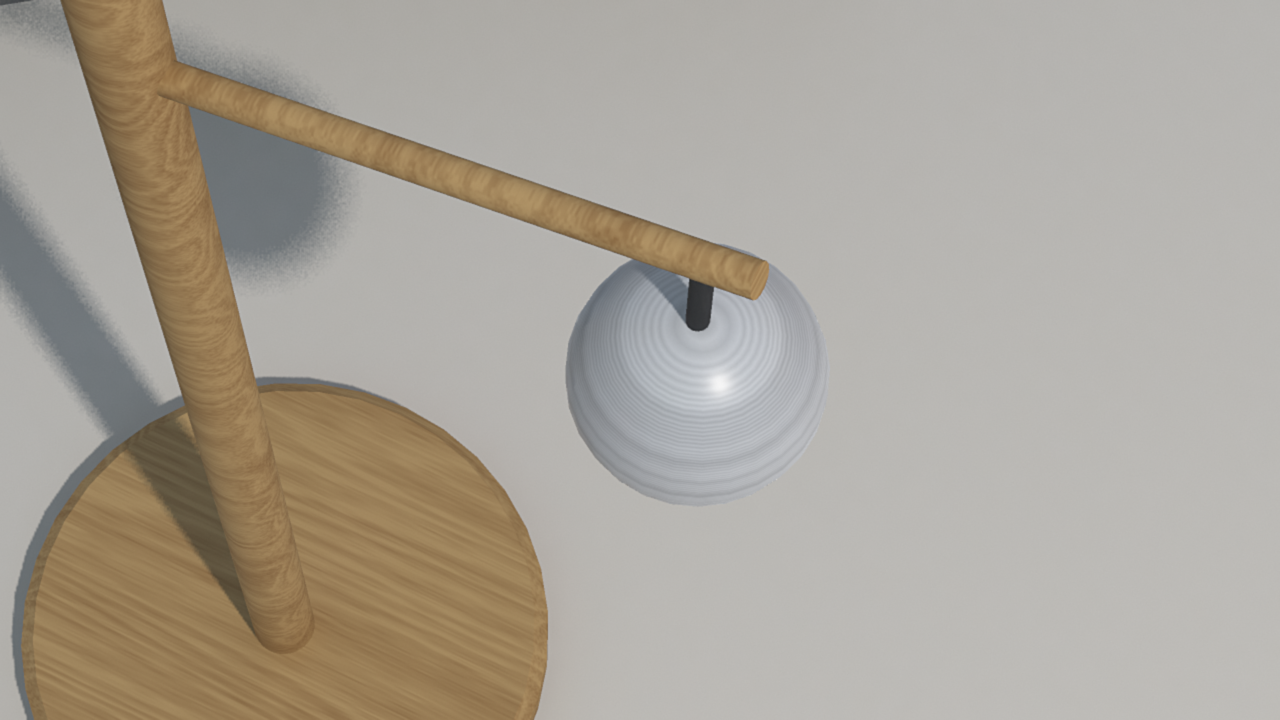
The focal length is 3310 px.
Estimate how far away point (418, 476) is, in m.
0.741
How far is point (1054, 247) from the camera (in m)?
0.779
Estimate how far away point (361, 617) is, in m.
0.729
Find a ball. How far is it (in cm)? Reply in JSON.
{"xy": [695, 385], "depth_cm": 45.3}
